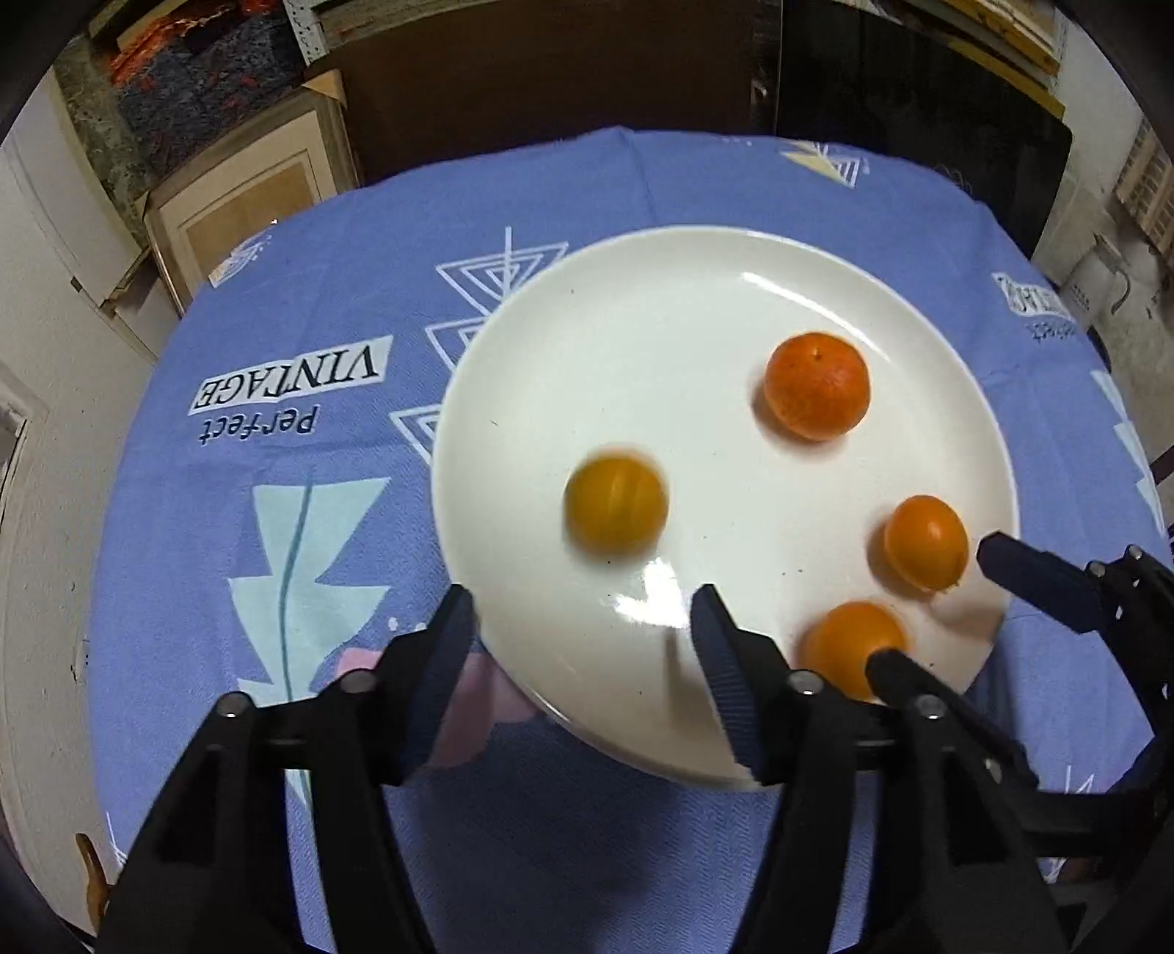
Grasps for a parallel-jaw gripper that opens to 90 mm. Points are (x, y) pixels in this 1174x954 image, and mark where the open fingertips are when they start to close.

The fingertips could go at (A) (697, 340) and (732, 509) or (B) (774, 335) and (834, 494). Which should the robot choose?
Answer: B

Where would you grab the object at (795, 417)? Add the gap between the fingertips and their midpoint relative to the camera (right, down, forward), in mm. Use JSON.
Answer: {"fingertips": [[741, 365], [870, 448]], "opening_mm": 69, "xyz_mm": [98, -34, 178]}

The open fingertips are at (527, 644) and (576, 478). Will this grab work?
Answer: No

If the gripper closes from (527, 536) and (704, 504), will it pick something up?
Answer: Yes

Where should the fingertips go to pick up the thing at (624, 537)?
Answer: [[542, 524], [691, 516]]

